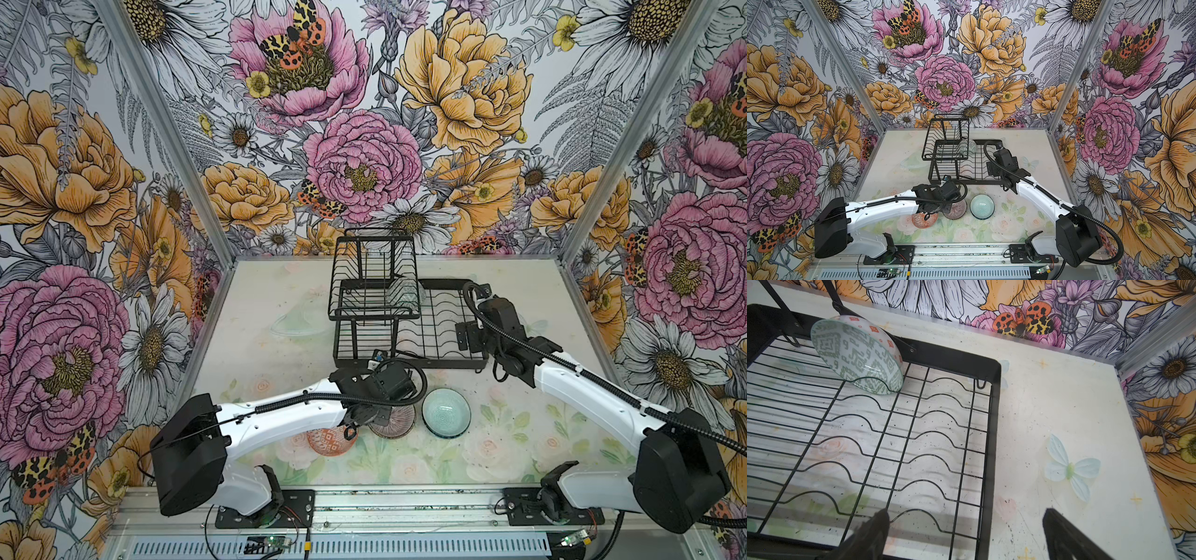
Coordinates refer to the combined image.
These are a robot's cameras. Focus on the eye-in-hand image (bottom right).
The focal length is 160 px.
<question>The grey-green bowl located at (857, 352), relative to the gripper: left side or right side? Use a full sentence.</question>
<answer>With the gripper as reference, the grey-green bowl located at (857, 352) sits to the left.</answer>
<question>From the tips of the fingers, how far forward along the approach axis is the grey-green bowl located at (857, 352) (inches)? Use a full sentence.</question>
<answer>The axial distance from the jaws to the grey-green bowl located at (857, 352) is 8.8 in.</answer>
